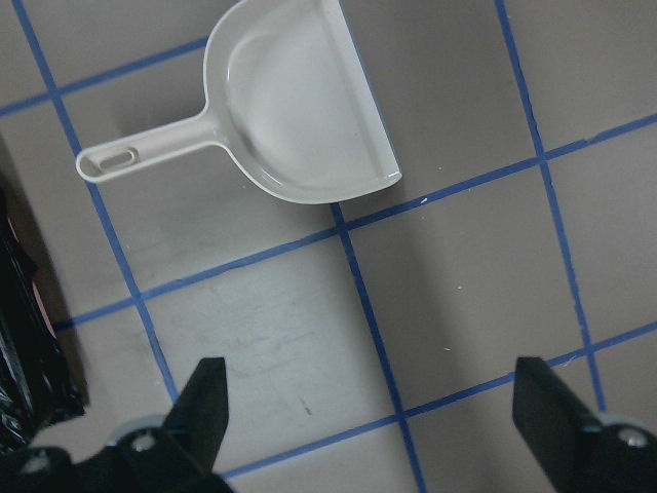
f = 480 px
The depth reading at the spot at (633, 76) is 53.9 cm.
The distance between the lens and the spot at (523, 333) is 56.6 cm.
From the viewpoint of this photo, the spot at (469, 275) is 55.3 cm away.
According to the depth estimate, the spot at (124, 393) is 53.9 cm from the camera.
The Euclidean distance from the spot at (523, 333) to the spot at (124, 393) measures 46.3 cm.
